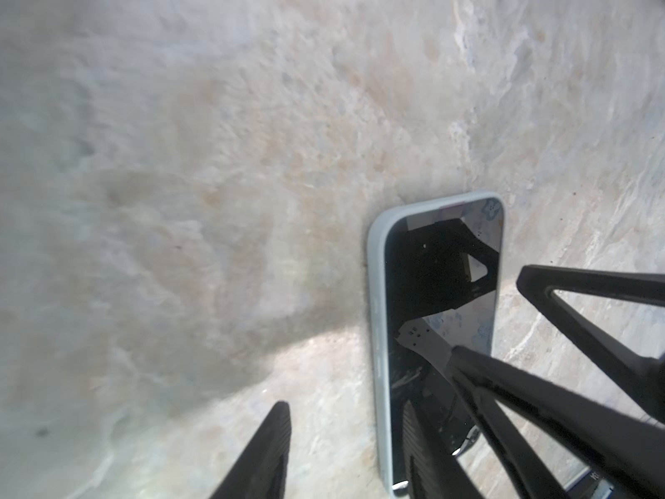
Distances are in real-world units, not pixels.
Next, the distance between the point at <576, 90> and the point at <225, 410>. about 23.1 cm
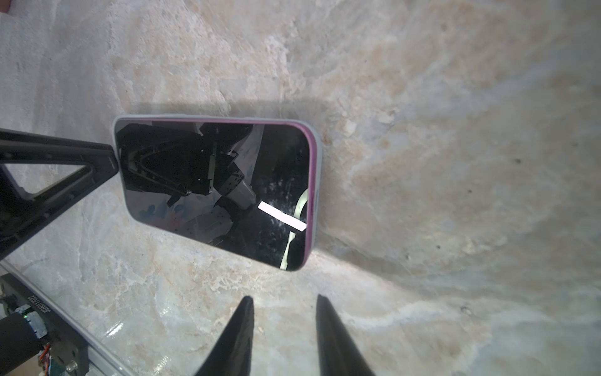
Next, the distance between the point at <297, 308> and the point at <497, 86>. about 14.1 cm
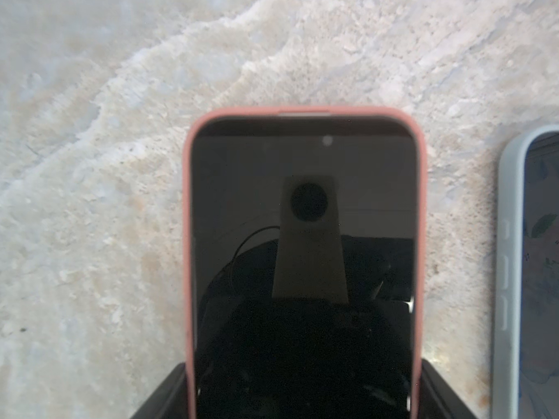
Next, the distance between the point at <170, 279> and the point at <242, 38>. about 9.0 cm
